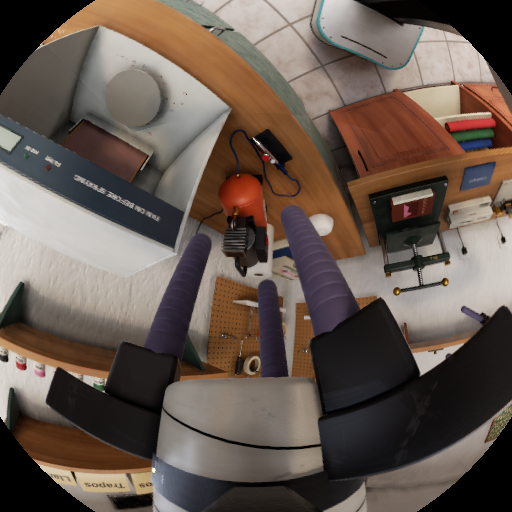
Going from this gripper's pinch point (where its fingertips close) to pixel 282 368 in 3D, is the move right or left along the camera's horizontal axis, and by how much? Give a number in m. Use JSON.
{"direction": "right", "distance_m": 0.018}

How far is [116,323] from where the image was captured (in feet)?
1.55

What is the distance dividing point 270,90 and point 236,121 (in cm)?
12.0

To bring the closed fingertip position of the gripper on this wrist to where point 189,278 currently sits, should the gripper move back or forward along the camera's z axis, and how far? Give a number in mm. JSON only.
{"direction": "back", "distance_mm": 52}

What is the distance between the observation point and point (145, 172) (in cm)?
47.3

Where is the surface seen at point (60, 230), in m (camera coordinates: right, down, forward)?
(-0.272, -0.036, 0.146)

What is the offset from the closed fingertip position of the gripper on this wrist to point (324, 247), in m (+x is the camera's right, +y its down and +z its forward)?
(0.031, 0.003, -0.067)

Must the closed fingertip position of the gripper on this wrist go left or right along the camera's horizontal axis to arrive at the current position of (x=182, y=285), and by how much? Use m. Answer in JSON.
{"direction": "left", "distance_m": 0.034}

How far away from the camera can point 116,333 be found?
18.17 inches

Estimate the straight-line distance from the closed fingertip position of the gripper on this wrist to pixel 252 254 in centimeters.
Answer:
41.3

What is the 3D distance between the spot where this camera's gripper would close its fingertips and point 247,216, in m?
0.40

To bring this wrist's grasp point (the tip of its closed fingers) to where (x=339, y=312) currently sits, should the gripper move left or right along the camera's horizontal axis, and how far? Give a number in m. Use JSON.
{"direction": "right", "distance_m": 0.026}

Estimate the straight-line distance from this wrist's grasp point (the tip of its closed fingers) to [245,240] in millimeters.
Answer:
342

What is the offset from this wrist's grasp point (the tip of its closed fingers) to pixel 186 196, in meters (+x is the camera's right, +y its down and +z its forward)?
(-0.093, -0.075, 0.088)

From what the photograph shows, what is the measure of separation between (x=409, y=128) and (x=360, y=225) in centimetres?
75.2

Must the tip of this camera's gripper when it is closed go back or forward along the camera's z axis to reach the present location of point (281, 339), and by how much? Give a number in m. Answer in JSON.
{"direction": "back", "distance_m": 0.031}

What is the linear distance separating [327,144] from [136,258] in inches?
58.74

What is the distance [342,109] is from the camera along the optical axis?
786 mm

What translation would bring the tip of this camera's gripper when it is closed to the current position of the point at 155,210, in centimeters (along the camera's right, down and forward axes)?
(-10.9, -4.3, 3.5)

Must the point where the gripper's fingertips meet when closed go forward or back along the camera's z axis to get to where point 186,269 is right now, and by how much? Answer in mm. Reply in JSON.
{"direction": "back", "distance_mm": 48}
